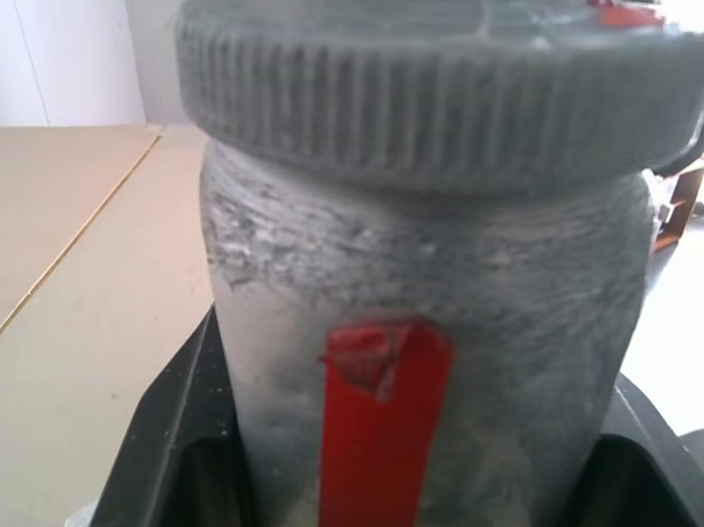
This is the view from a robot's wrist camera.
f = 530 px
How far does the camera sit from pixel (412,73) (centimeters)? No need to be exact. approx. 5 centimeters
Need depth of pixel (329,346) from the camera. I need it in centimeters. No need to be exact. approx. 6 centimeters
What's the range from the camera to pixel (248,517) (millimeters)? approx. 65 millimeters
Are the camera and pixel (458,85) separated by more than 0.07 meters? no
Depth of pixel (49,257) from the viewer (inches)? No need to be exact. approx. 16 inches
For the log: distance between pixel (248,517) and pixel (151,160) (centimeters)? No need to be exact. approx. 58 centimeters
